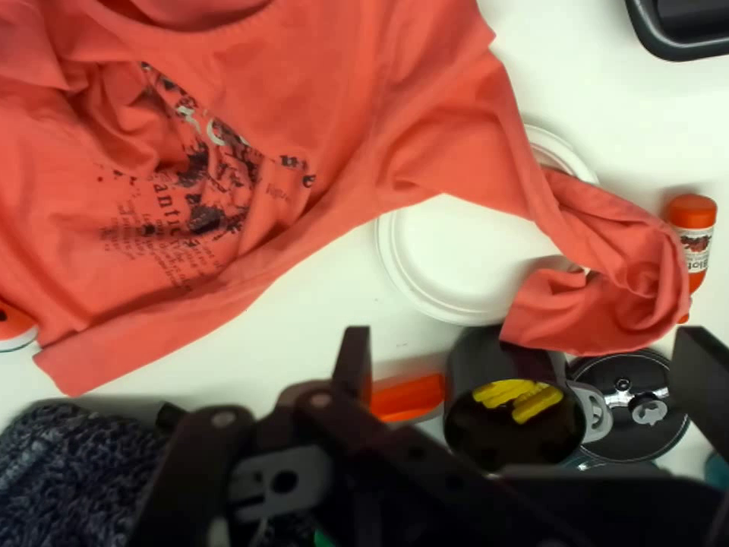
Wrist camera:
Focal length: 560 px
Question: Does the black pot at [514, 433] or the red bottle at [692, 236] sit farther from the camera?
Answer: The black pot is the farther one.

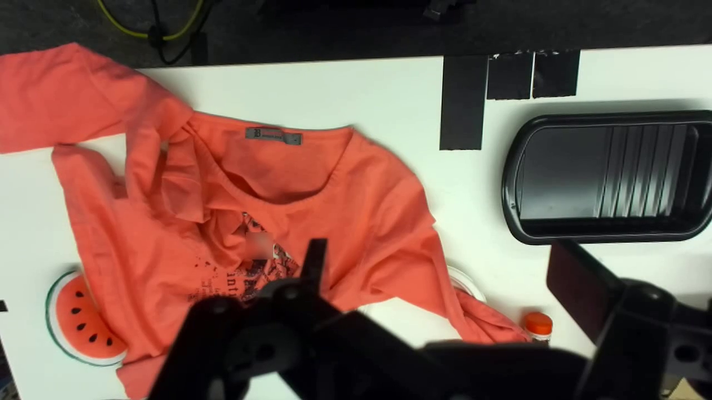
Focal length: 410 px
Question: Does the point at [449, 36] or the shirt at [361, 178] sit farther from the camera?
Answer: The point at [449, 36] is the farther one.

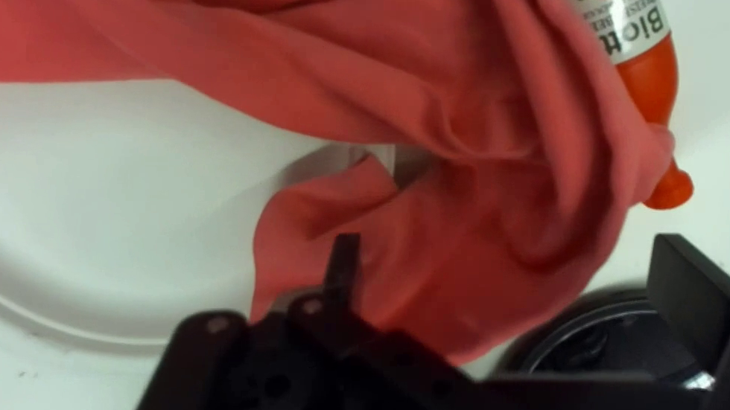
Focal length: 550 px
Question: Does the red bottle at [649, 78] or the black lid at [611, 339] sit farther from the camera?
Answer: The black lid is the farther one.

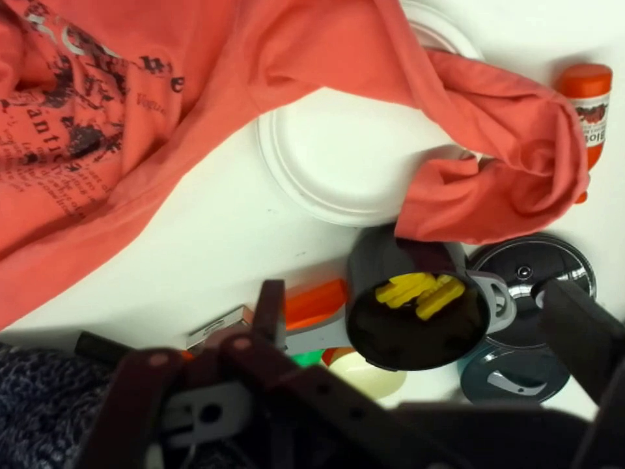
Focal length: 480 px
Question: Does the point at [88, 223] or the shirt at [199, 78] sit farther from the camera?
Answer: The point at [88, 223] is the farther one.

